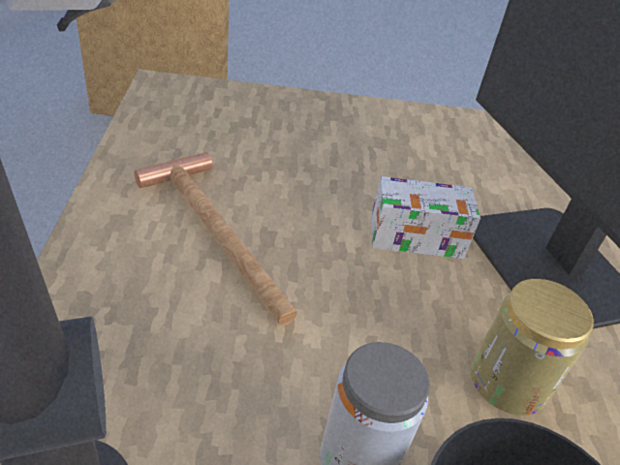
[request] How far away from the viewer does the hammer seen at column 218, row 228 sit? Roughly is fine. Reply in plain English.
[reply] Seen from the camera, the hammer seen at column 218, row 228 lies at a depth of 76 cm.
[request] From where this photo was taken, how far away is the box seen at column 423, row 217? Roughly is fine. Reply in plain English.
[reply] The camera depth at the box seen at column 423, row 217 is 76 cm.
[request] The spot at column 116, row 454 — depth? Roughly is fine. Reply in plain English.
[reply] The spot at column 116, row 454 sits 51 cm from the camera.
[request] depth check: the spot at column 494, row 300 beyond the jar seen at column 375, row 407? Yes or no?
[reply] Yes
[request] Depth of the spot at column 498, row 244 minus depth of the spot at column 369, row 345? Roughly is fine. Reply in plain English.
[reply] In this image, the spot at column 498, row 244 is behind the spot at column 369, row 345 by roughly 33 cm.
